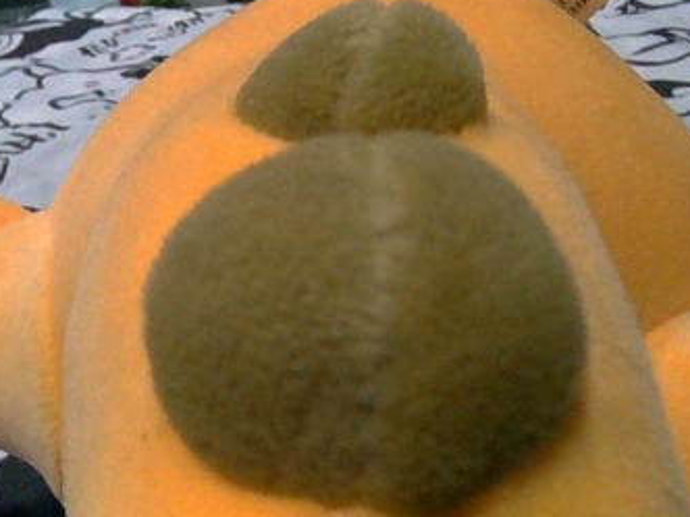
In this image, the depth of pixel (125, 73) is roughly 96.1 centimetres.
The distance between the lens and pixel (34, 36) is 131.0 centimetres.
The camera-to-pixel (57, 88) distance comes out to 93.4 centimetres.
